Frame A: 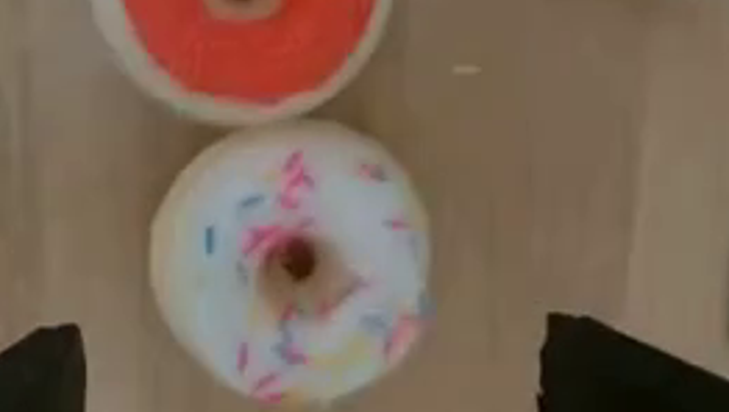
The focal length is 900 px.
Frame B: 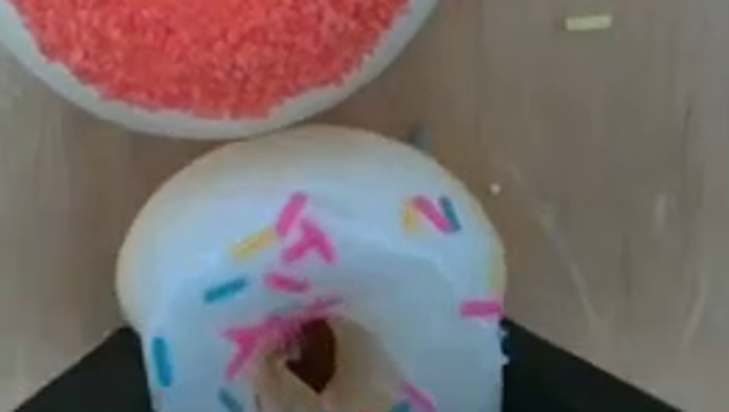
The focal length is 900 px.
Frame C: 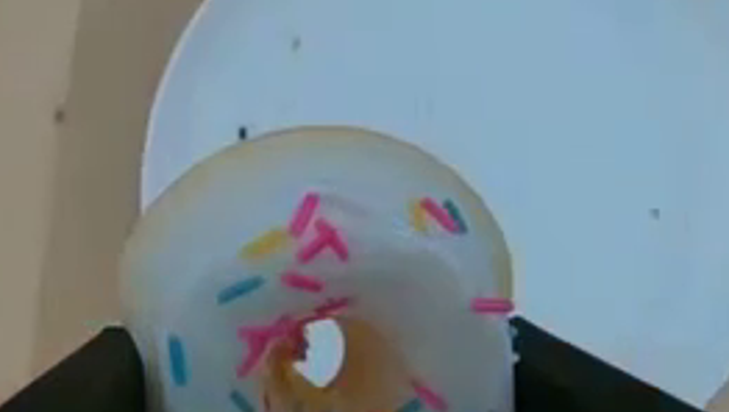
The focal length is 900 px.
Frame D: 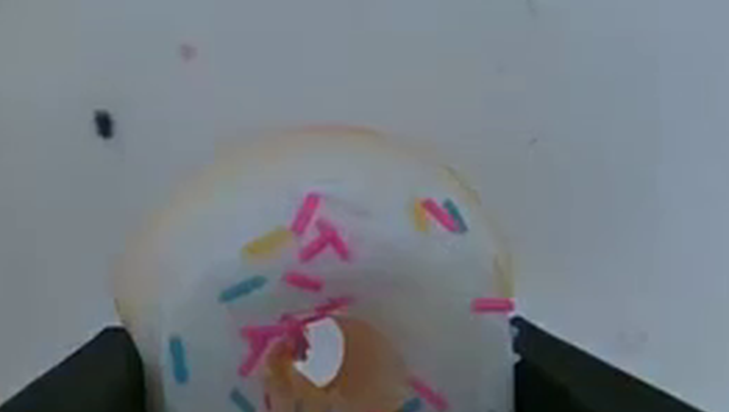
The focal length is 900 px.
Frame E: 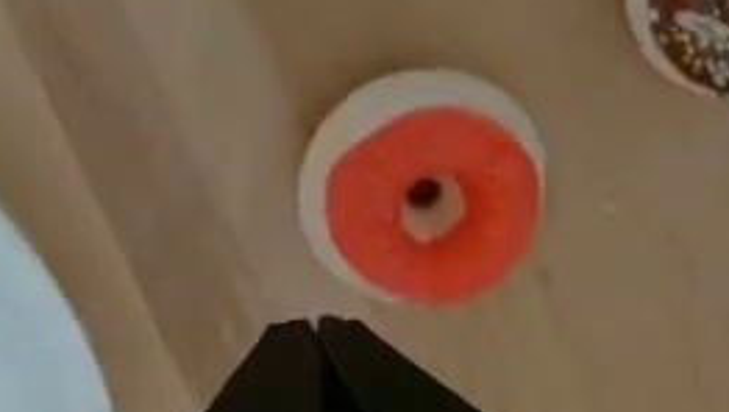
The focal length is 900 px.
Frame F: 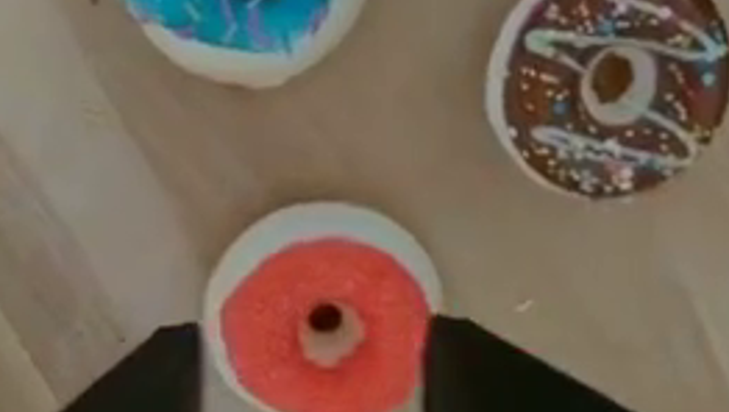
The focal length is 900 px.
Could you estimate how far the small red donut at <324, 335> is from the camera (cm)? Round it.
The depth is 19 centimetres.

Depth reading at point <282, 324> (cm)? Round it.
Looks like 18 centimetres.

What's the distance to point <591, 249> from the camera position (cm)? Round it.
21 centimetres.

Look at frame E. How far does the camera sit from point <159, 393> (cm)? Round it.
The camera is 21 centimetres from point <159, 393>.

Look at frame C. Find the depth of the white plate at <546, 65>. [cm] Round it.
That's 30 centimetres.

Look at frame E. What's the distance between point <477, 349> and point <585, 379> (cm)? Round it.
They're about 3 centimetres apart.

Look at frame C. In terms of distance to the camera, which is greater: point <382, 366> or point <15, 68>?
It's point <15, 68>.

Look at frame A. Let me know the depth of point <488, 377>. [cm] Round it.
Close to 18 centimetres.

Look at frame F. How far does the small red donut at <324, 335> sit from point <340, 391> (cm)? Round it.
1 centimetre

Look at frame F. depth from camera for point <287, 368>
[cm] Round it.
Point <287, 368> sits about 18 centimetres away.

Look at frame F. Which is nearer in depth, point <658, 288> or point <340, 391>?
Point <340, 391>.

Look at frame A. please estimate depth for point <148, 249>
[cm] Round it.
It's about 16 centimetres away.

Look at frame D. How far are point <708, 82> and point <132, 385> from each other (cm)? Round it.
~9 centimetres

